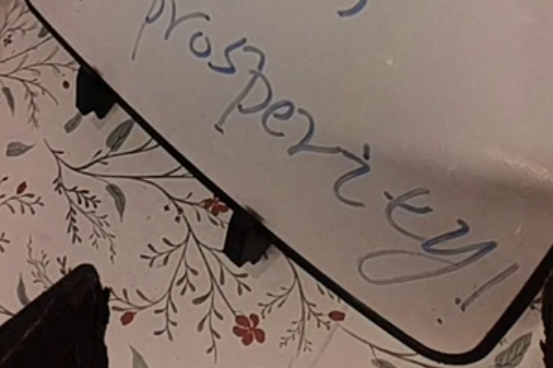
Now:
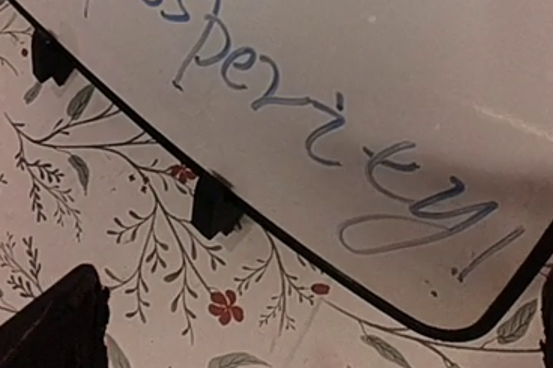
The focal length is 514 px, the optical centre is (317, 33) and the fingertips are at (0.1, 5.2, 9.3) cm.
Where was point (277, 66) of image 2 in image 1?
[313, 119]
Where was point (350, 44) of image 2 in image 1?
[379, 104]
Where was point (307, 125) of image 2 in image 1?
[336, 170]
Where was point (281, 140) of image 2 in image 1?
[312, 182]
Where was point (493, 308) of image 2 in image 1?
[491, 334]
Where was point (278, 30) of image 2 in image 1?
[316, 88]
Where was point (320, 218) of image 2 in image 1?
[342, 252]
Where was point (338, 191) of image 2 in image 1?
[360, 228]
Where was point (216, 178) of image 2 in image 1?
[248, 212]
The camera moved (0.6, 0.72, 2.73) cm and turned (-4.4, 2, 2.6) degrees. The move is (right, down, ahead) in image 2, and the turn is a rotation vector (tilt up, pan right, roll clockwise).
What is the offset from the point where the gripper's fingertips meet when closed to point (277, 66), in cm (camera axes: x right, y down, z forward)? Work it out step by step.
Same point in image 1: (313, 119)
Lens distortion: small
Without the rotation = (313, 119) rotated by (4.4, -2, -2.6) degrees = (298, 79)
Shift in x = 298 - 277 = 21 px
Pixels from centre = 298 - 317 = -19 px
Depth = (focal length * move right - pixels from centre * move ahead) / shift = (514 * 0.6 - (-19) * 2.73) / 21 = (308.4 - (-51.87)) / 21 = 360.27 / 21 = 17.2 cm
Right of the camera = (x - centre x) * depth / focal length = (277 - 317) * 17.2 / 514 = -1.3 cm
Down from the camera = (y - centre y) * depth / focal length = (66 - 33) * 17.2 / 514 = 1.1 cm
Offset = (right, down, depth) - fingertips = (-1.3, 1.1, 17.2) - (0.1, 5.2, 9.3) = (-1.4, -4.1, 7.9) cm
Would the fingertips close on that exact spot? no
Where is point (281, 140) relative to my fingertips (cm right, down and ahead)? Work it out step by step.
Same point in image 1: (312, 182)
Lens distortion: small
Without the rotation = (312, 182) rotated by (4.4, -2, -2.6) degrees = (300, 141)
Shift in x = 300 - 281 = 19 px
Pixels from centre = 300 - 317 = -17 px
Depth = (focal length * move right - pixels from centre * move ahead) / shift = (514 * 0.6 - (-17) * 2.73) / 19 = (308.4 - (-46.41)) / 19 = 354.81 / 19 = 18.7 cm
Right of the camera = (x - centre x) * depth / focal length = (281 - 317) * 18.7 / 514 = -1.3 cm
Down from the camera = (y - centre y) * depth / focal length = (140 - 33) * 18.7 / 514 = 3.9 cm
Offset = (right, down, depth) - fingertips = (-1.3, 3.9, 18.7) - (0.1, 5.2, 9.3) = (-1.4, -1.3, 9.4) cm
Would the fingertips close on that exact spot? no
